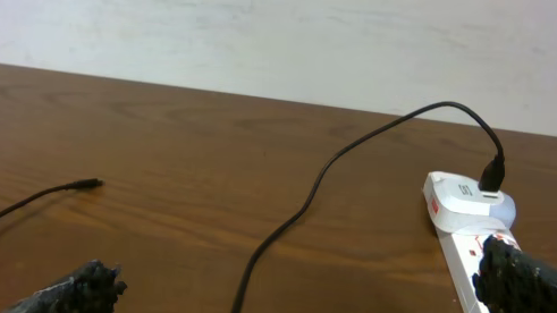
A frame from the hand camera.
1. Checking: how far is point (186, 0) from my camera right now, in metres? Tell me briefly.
From the lens, point (186, 0) is about 0.56 m away.
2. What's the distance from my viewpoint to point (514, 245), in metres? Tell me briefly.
The range from the camera to point (514, 245) is 0.32 m.
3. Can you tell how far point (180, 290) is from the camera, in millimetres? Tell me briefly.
The z-distance from the camera to point (180, 290) is 290 mm.
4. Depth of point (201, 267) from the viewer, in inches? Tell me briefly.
Point (201, 267) sits 12 in from the camera.
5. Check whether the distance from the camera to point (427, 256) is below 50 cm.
yes
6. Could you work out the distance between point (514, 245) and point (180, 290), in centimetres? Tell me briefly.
From point (514, 245) to point (180, 290) it is 29 cm.
